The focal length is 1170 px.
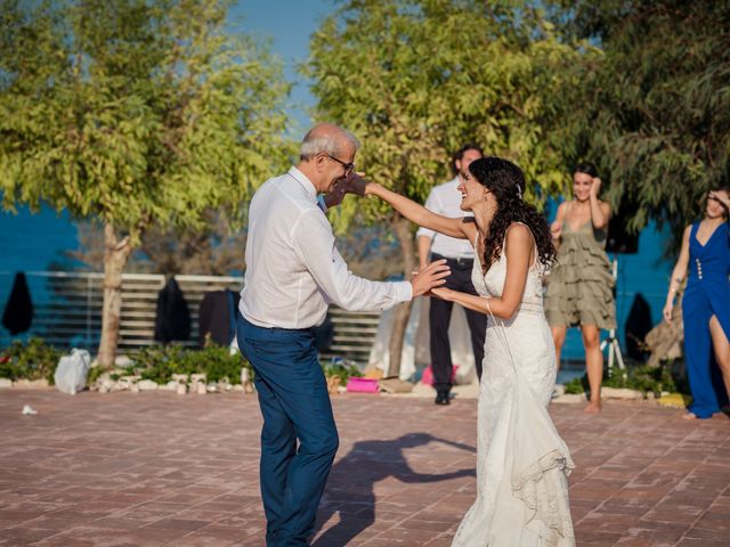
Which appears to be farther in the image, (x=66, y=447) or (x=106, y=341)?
(x=106, y=341)

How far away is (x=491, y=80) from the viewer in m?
13.4

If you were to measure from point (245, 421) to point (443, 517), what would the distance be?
148 inches

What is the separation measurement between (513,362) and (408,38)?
9046 mm

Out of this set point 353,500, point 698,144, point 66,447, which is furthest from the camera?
point 698,144

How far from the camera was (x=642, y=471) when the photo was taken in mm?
7703

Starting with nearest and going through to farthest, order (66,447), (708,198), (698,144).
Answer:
1. (66,447)
2. (708,198)
3. (698,144)

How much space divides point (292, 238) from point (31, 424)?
525cm

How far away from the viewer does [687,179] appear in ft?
40.0

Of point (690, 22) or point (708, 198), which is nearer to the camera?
point (708, 198)

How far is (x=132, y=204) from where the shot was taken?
13664 mm

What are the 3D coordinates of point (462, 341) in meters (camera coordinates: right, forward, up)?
(1.13, 13.48, -0.78)

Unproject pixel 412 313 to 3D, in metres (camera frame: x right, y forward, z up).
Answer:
(0.60, 14.91, -0.52)

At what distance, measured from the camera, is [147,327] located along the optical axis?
21.6 metres

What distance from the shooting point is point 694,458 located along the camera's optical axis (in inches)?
323

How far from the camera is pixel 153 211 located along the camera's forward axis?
46.1ft

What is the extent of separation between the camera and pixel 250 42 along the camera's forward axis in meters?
14.6

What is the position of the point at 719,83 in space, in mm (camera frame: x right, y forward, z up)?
(3594, 11859, 1927)

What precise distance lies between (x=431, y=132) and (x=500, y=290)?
8.35m

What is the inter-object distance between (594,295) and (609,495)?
151 inches

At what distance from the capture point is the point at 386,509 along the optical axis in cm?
645

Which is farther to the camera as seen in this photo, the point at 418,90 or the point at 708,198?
the point at 418,90

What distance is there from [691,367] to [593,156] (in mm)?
3592
